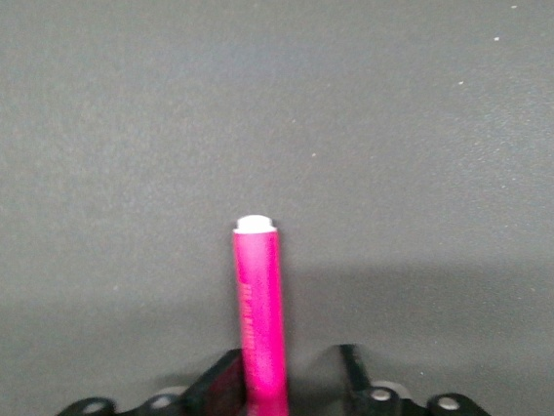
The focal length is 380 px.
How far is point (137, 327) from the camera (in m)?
0.15
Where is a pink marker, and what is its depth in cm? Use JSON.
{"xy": [257, 239], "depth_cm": 14.0}
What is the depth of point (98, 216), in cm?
14.8
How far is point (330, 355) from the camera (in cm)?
15.7
